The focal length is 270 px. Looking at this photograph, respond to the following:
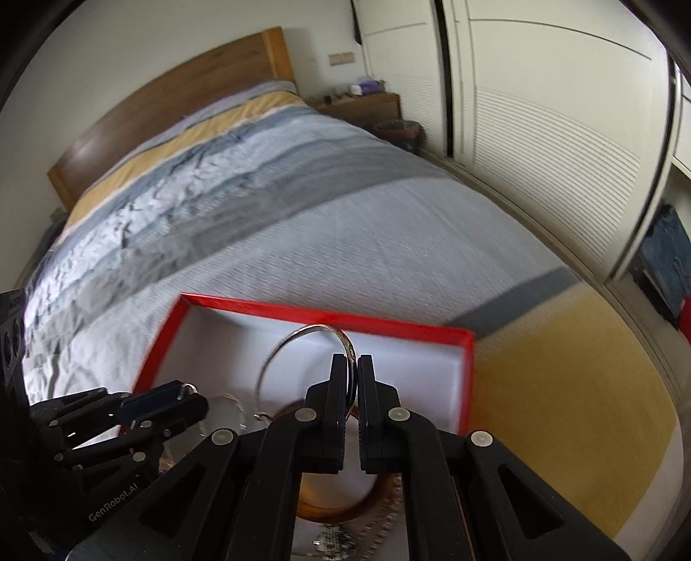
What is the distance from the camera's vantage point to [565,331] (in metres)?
0.146

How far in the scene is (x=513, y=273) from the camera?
18.5cm

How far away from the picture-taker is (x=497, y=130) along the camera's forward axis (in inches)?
29.76

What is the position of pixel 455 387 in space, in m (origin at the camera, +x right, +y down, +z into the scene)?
(0.059, 0.053, 0.137)

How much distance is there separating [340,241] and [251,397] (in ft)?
0.490

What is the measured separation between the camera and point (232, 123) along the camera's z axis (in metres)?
0.914

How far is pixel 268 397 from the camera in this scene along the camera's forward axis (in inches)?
6.15

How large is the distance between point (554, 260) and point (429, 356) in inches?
6.50

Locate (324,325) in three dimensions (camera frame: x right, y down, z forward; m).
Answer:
(-0.015, 0.018, 0.148)

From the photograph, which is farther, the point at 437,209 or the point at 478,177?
the point at 478,177

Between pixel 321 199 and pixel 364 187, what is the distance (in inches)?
1.99

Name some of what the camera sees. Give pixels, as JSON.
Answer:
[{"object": "thin silver bangle", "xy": [298, 341]}]

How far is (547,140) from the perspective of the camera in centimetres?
56.2

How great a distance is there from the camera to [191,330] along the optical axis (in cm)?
18.3

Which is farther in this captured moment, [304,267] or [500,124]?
[500,124]

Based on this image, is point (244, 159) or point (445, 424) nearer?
point (445, 424)

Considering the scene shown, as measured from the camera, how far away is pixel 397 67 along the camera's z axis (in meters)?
1.041

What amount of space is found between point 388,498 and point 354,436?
0.042 metres
